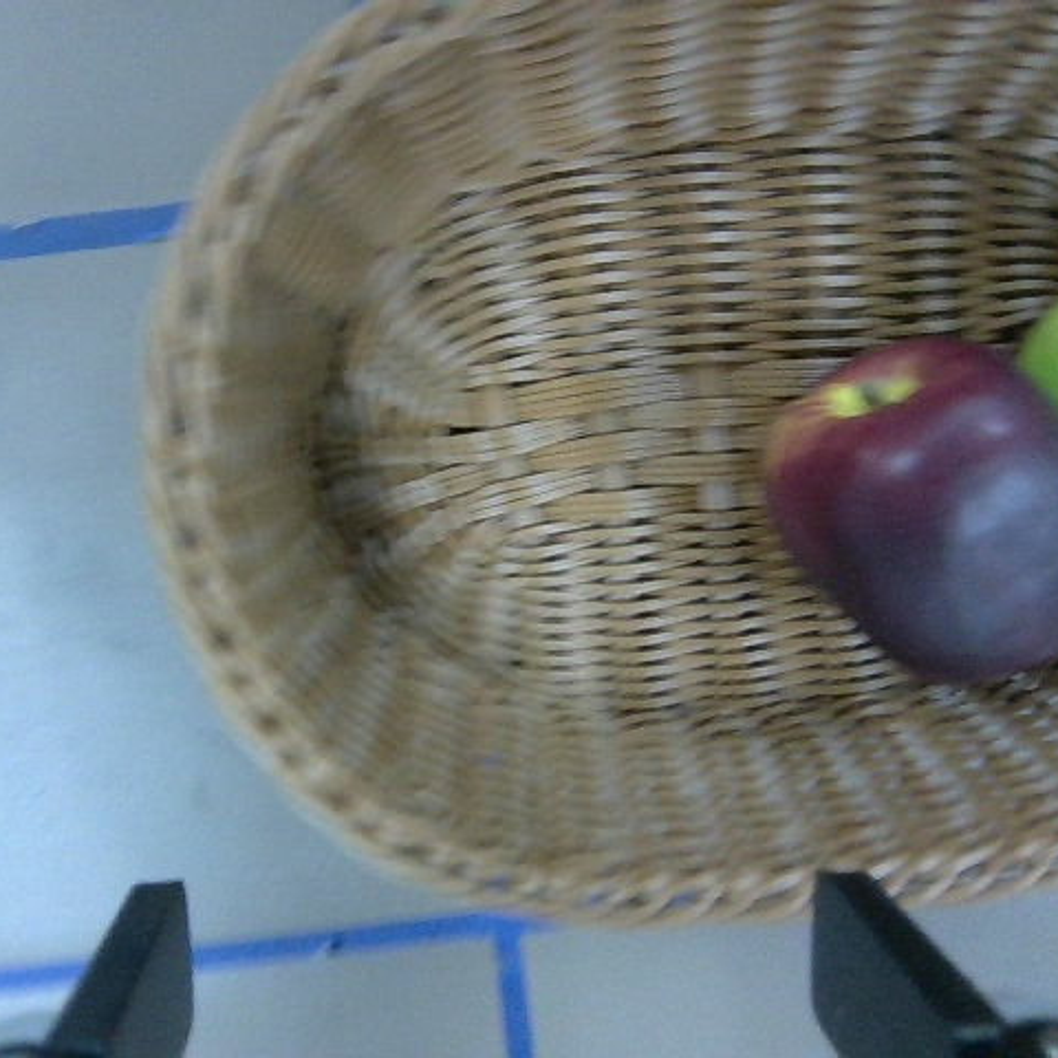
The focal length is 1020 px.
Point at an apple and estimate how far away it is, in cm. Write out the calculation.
Location: (931, 497)
Edge pixels: (843, 610), (1049, 404)
Size in pixels = √((1049 - 843)² + (610 - 404)²) = 291 px
Real size ≈ 6.7 cm
Distance = focal length · real size / size in pixels = 1020 · 6.7 / 291 = 23.5 cm
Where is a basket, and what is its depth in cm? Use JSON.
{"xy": [510, 274], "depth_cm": 28.8}
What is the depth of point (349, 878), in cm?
33.7
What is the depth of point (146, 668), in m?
0.315
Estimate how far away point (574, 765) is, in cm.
29.9
